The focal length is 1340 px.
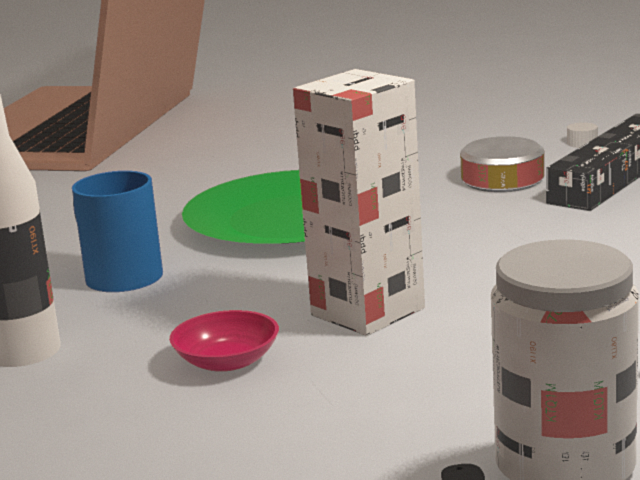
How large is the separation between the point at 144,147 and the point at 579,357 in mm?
898

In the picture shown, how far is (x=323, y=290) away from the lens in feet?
3.529

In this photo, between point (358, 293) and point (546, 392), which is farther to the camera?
point (358, 293)

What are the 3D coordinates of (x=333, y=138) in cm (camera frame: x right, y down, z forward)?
(1.0, -7.7, 101.2)

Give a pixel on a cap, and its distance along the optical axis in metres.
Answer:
(581, 134), 1.456 metres

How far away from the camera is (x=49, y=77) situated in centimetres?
195.0

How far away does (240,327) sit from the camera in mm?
1056

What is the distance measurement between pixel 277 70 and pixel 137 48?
372mm

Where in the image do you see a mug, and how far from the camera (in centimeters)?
[117,230], 115.4 centimeters

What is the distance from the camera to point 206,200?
1.344 m

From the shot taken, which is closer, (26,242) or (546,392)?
(546,392)

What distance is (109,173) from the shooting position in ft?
3.950

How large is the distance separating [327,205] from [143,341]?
18.6 centimetres

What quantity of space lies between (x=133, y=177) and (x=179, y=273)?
95mm

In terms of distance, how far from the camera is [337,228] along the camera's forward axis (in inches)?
40.93

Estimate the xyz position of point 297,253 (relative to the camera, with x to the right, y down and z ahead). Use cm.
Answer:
(-2.1, 1.2, 123.0)

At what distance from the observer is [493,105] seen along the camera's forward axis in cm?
164.4

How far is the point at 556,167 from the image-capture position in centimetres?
128.7

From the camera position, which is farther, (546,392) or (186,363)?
(186,363)
